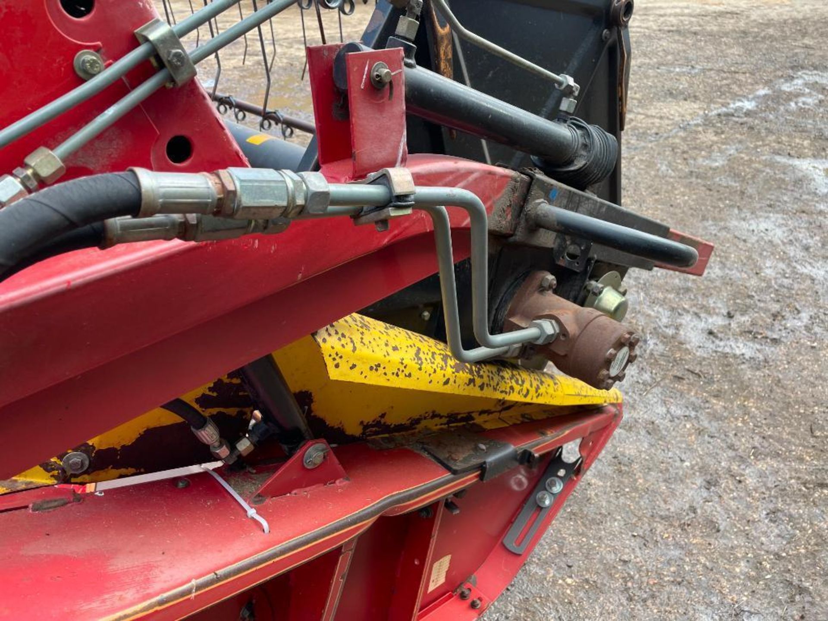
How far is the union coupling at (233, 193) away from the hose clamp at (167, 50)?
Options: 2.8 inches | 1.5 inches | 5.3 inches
5.3 inches

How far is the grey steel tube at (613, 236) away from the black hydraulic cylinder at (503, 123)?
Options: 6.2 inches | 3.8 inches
6.2 inches

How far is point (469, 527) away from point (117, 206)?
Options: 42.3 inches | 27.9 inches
27.9 inches

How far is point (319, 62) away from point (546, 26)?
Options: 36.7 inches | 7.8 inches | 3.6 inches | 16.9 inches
16.9 inches

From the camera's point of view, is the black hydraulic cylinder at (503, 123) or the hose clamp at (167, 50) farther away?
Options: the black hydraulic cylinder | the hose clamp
the black hydraulic cylinder

